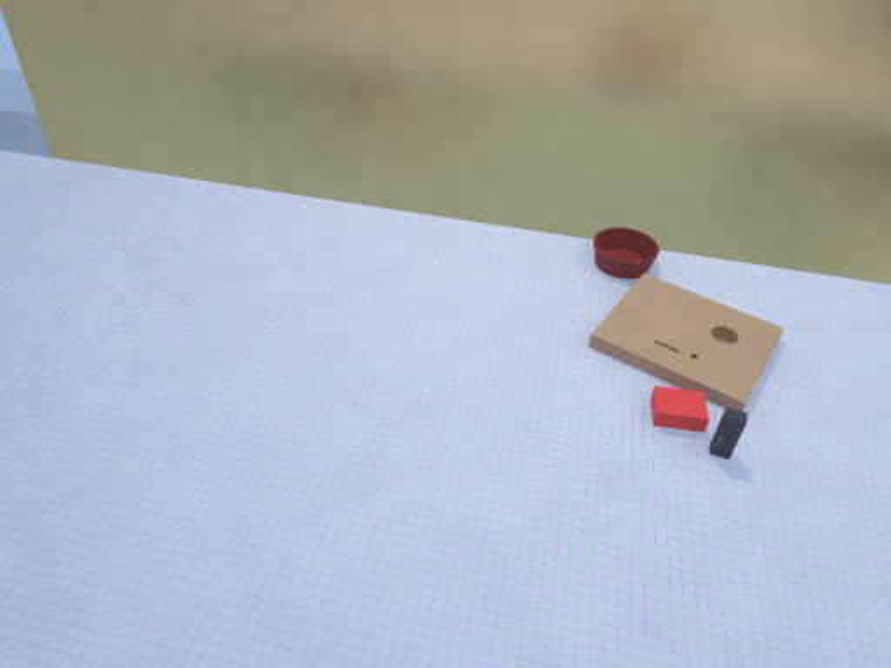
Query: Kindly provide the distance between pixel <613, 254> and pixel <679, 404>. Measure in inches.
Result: about 11 inches
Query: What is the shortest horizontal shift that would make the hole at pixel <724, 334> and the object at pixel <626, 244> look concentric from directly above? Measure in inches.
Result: about 7 inches
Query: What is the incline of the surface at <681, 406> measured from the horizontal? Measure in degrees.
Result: about 1°
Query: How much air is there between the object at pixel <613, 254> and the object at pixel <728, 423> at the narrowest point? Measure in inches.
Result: about 10 inches
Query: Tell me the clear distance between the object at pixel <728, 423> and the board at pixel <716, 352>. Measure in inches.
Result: about 2 inches
